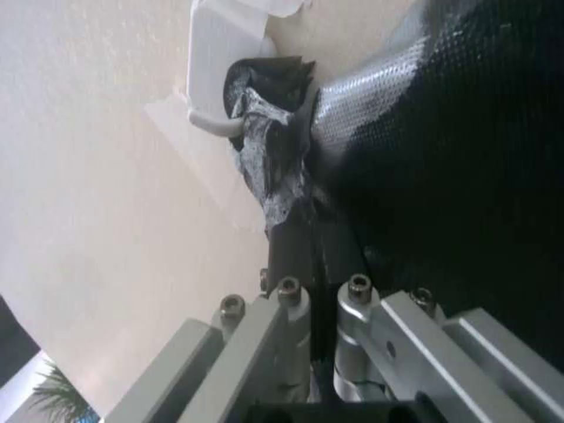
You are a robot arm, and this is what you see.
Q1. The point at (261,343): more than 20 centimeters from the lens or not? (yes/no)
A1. no

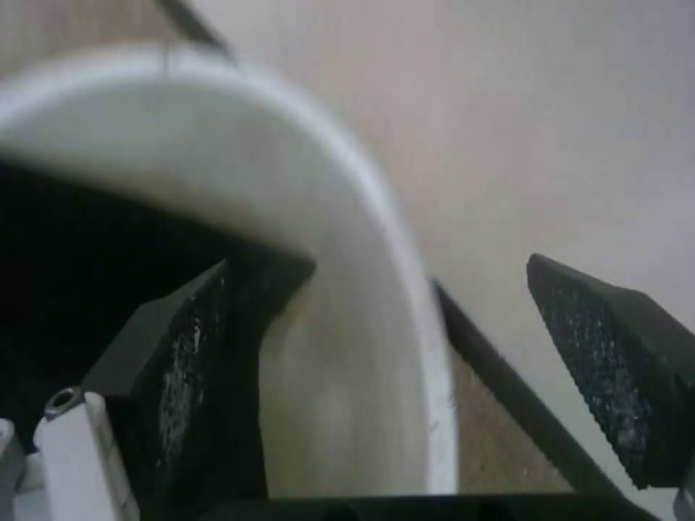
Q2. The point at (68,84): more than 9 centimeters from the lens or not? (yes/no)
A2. yes

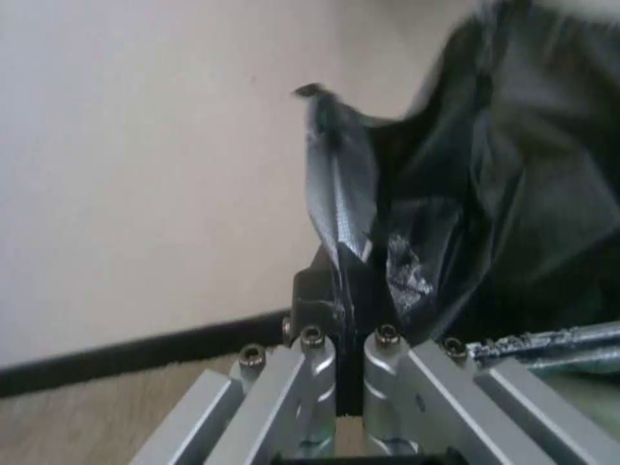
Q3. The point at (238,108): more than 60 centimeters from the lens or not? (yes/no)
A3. no

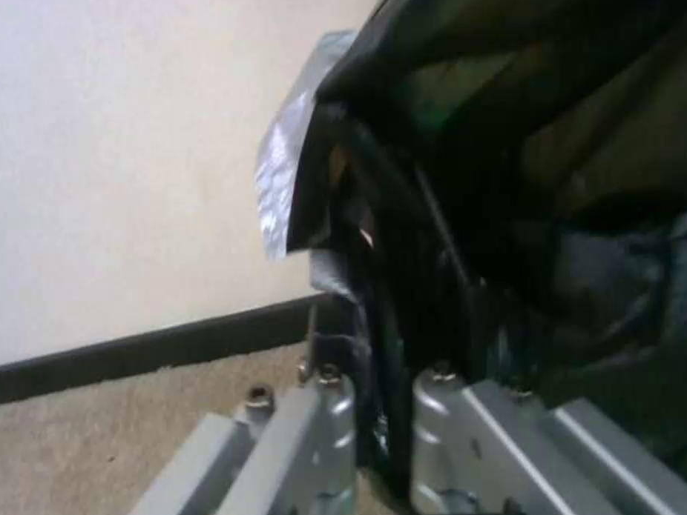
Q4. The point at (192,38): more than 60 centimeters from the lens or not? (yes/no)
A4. no

